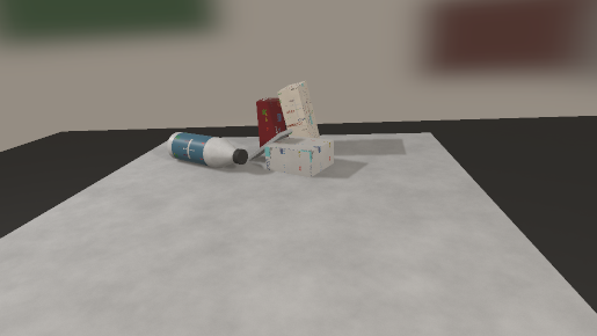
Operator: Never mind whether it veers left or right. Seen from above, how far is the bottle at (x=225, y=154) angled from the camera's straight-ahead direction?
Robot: ~55 degrees.
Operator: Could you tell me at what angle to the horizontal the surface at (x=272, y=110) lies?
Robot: ~90 degrees.
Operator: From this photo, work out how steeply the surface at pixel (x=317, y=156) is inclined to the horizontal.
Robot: ~89 degrees.
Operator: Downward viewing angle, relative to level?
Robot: ~19 degrees.
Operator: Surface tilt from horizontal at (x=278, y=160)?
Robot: ~90 degrees.
